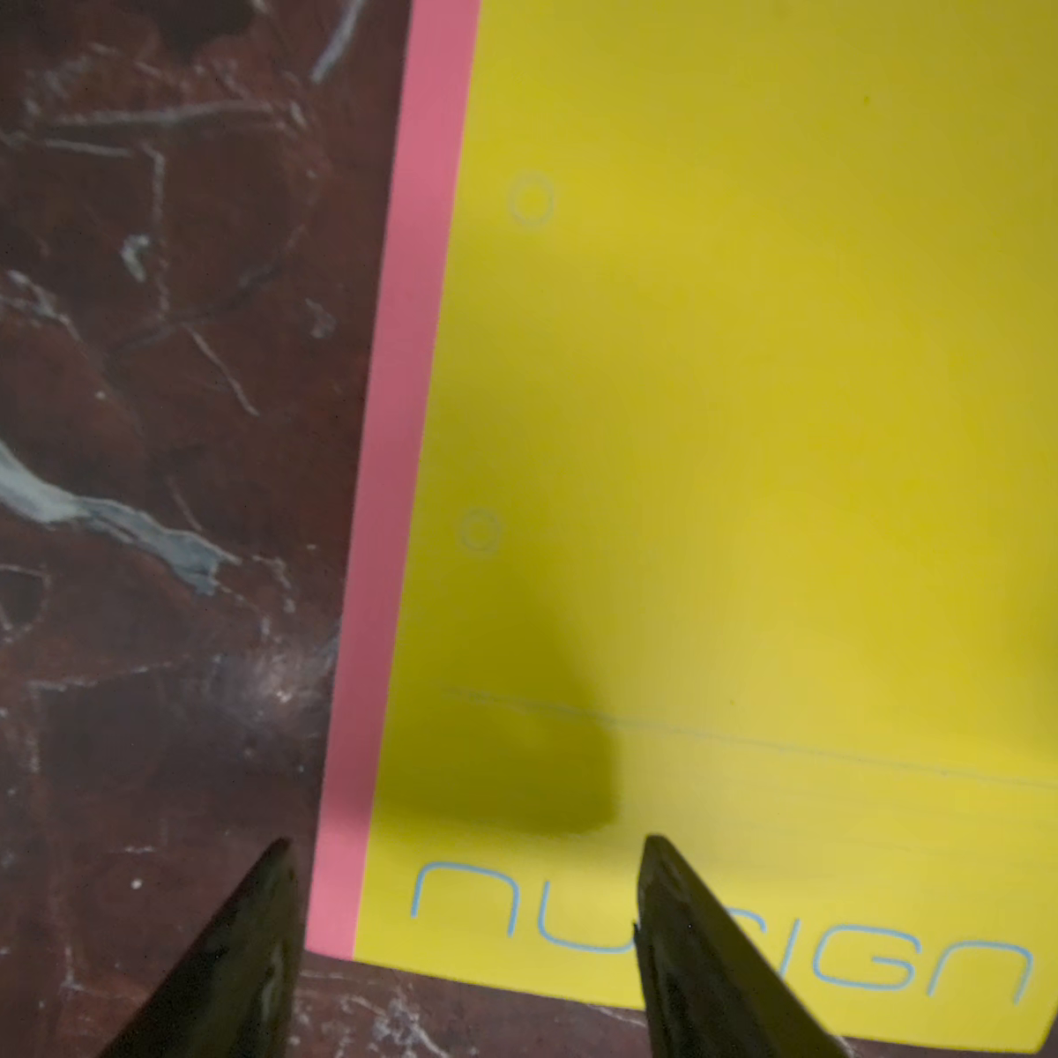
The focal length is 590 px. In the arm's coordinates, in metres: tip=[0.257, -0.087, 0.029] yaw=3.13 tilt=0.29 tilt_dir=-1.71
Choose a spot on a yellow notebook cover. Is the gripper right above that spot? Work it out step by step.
Yellow notebook cover: at (842, 376)
Where the gripper would land: (464, 797)
Gap right in the picture ≈ 0.063 m
Gap up in the picture ≈ 0.072 m
Picture right, in the arm's axes = (cos(yaw), sin(yaw)) = (cos(3.13), sin(3.13)) = (-1.000, 0.012)
Picture up, in the arm's axes = (-sin(yaw), cos(yaw)) = (-0.012, -1.000)
Move = gap right · picture right + gap up · picture up = 0.063 · (-1.000, 0.012) + 0.072 · (-0.012, -1.000) = (-0.064, -0.071) m
Goal = tip + move = (0.257, -0.087) + (-0.064, -0.071) = (0.193, -0.158) m
Length of the move = √((-0.064)² + (-0.071)²) = 0.096 m
Lined up (within 0.02 m)? 0.096 ≥ 0.02, so no
